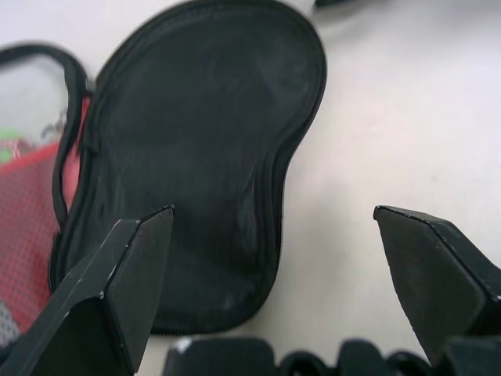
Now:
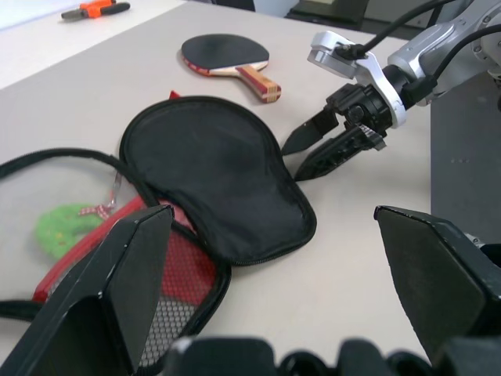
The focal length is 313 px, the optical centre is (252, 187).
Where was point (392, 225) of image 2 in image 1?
on the gripper
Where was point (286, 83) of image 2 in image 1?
out of view
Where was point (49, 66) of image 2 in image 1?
out of view
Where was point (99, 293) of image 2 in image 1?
on the gripper
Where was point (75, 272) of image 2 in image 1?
on the gripper
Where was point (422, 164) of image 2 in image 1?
out of view
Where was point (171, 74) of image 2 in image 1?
out of view
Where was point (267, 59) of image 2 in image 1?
out of view
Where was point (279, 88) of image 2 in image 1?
out of view
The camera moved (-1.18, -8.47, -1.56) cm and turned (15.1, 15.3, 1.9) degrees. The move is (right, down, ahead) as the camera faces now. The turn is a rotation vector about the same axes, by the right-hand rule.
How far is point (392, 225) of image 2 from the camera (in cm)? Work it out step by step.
Same point in image 1: it moves with the camera, so can't triangulate
Estimated depth ≈ 9.5 cm
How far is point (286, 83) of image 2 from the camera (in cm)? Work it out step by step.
Same point in image 1: out of view, so can't triangulate
Estimated depth ≈ 48.0 cm
